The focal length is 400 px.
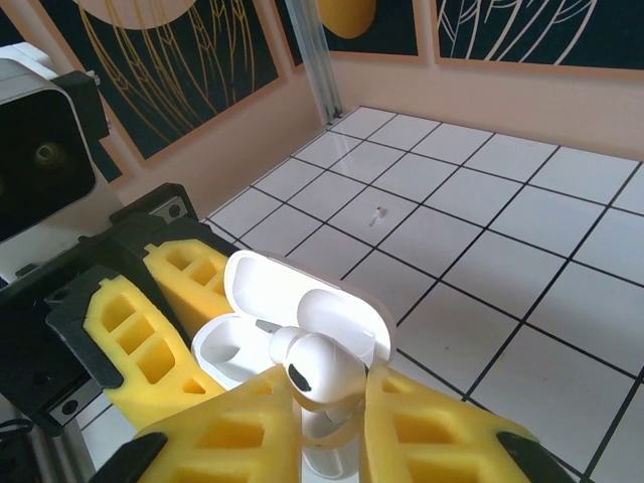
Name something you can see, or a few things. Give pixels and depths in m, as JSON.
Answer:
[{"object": "small glossy white plastic earbud", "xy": [313, 367], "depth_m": 0.080}]

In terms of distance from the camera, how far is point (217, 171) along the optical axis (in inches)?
29.93

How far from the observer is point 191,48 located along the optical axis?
655 millimetres

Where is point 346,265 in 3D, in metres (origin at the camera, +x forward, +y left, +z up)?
(0.520, -0.033, -0.025)

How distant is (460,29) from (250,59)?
37.0cm

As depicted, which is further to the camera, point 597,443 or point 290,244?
point 290,244

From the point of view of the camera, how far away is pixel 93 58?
1.862ft

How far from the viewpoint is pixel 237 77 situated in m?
0.727

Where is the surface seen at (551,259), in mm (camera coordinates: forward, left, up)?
(440, -257, -15)

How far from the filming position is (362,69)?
30.17 inches

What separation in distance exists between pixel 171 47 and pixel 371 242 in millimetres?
450

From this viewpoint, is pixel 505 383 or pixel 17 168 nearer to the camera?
pixel 17 168

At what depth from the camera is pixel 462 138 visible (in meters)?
0.650

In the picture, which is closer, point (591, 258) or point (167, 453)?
point (167, 453)

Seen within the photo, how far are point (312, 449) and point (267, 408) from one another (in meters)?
0.032

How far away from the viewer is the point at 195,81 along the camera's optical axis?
677mm

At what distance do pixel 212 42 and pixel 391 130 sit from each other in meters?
0.347

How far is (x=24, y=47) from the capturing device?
0.139m
